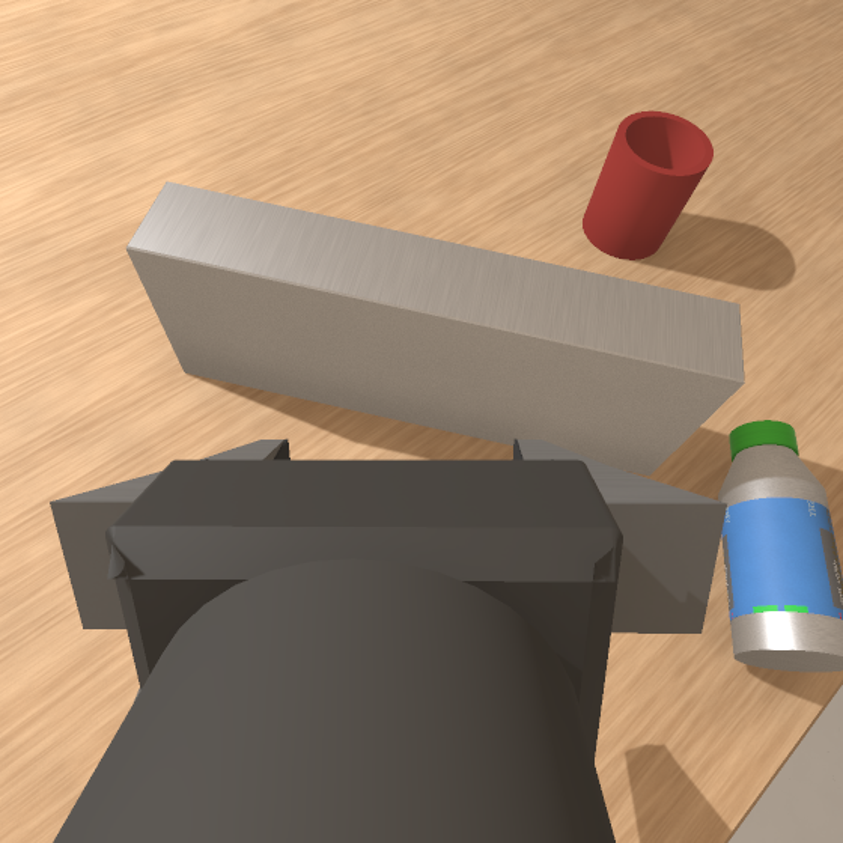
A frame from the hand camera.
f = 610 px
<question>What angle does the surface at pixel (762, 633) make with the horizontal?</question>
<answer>about 59°</answer>
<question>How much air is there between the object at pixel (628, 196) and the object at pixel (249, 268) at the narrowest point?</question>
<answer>about 11.1 centimetres</answer>
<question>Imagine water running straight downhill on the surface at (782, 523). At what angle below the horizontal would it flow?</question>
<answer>about 26°</answer>
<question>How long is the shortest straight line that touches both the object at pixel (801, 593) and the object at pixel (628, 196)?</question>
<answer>about 13.8 centimetres</answer>
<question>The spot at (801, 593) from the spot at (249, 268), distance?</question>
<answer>about 26.4 centimetres</answer>
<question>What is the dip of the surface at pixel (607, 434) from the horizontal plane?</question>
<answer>about 90°</answer>
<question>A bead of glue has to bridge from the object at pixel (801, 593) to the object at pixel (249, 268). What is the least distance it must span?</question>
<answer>about 2.9 centimetres</answer>
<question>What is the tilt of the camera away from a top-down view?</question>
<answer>about 29°</answer>
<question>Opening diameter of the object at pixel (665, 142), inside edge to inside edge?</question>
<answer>about 4.7 centimetres</answer>
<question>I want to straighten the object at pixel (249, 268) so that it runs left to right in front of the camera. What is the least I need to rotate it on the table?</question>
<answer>about 12°</answer>
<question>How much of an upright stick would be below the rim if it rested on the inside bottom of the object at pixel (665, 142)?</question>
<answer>about 6.5 centimetres</answer>
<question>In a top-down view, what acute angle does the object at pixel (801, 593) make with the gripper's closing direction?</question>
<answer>about 82°</answer>
